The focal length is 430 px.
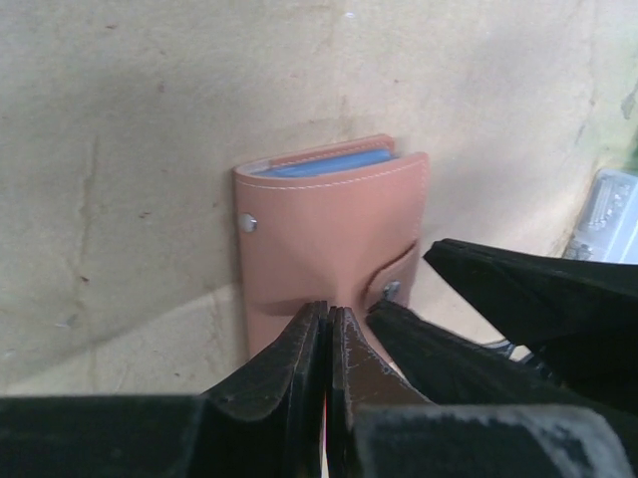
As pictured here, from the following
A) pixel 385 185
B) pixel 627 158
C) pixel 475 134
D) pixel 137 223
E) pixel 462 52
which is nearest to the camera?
pixel 137 223

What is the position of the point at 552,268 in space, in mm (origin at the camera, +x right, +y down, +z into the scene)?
(83, 10, 147)

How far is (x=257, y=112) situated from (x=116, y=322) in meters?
0.079

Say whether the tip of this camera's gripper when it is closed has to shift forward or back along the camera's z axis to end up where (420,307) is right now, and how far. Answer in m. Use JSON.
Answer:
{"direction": "forward", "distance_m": 0.103}

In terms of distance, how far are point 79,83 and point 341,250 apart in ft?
0.288

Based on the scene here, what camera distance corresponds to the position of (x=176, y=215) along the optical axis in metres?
0.135

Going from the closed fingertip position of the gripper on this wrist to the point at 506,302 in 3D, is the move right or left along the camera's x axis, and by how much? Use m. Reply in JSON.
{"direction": "right", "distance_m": 0.072}

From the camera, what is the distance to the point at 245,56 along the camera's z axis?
0.420ft

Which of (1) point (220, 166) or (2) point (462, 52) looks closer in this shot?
(1) point (220, 166)

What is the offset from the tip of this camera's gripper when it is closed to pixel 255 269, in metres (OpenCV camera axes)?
(-0.025, -0.015, 0.001)

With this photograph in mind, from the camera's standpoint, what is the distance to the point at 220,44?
12.3 centimetres

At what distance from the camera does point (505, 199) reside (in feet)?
0.869

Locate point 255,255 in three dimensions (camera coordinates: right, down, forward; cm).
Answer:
(-2.1, 0.6, 14.7)

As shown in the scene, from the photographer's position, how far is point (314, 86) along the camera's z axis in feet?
0.480

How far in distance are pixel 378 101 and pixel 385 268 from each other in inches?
2.57

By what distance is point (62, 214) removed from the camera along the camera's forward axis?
0.380 ft

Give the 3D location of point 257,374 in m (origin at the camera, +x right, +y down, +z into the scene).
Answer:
(-0.012, 0.026, 0.084)

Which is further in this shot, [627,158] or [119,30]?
[627,158]

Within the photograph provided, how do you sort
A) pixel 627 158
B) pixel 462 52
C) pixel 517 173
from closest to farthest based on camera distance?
pixel 462 52 → pixel 517 173 → pixel 627 158

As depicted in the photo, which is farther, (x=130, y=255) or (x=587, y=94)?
(x=587, y=94)

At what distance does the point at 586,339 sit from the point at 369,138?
0.112 m

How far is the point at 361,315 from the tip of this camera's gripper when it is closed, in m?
0.022

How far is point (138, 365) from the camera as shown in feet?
0.486

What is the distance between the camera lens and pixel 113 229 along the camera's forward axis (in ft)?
0.411

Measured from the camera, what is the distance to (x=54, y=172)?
111 mm
